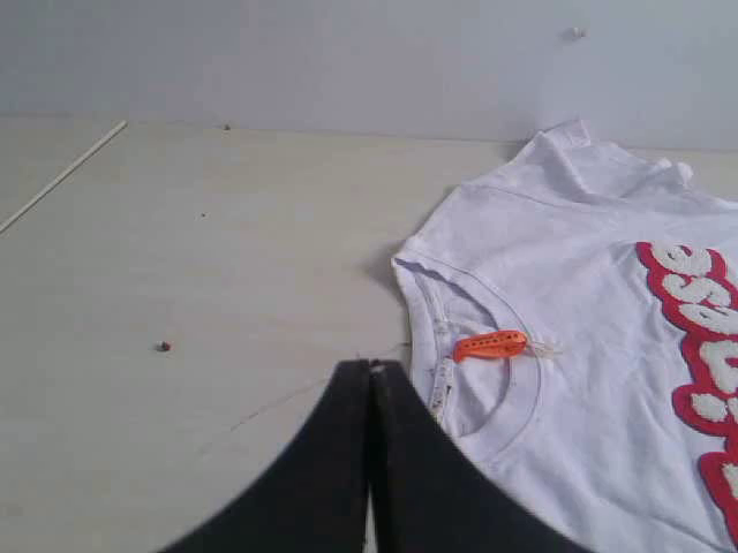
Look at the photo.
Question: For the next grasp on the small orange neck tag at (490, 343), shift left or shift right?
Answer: Right

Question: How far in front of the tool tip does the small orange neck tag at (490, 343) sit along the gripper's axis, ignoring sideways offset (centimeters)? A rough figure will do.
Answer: 22 centimeters

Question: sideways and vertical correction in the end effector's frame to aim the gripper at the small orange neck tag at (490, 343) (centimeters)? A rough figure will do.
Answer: 8 centimeters to the right, 11 centimeters down

